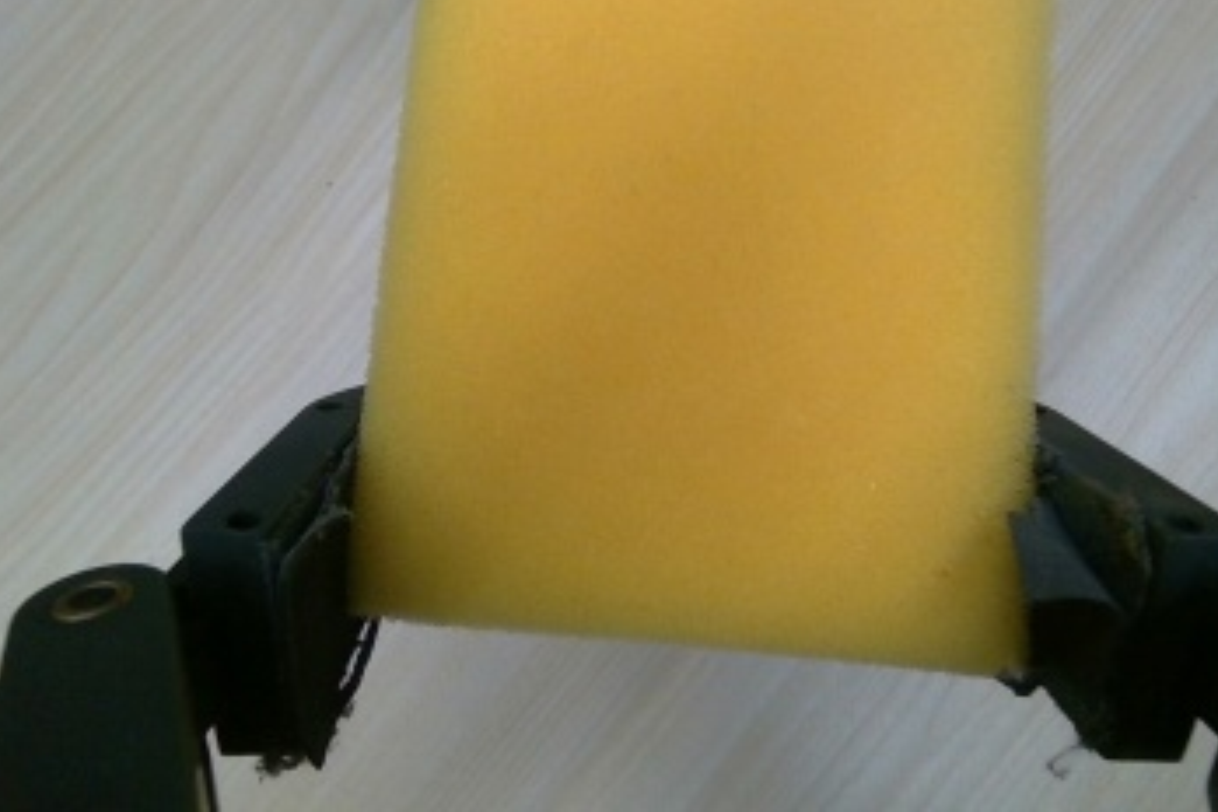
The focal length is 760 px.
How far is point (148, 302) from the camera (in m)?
0.253
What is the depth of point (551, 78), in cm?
7.9
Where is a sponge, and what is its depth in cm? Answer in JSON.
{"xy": [694, 442], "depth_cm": 7.5}
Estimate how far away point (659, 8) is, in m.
0.078
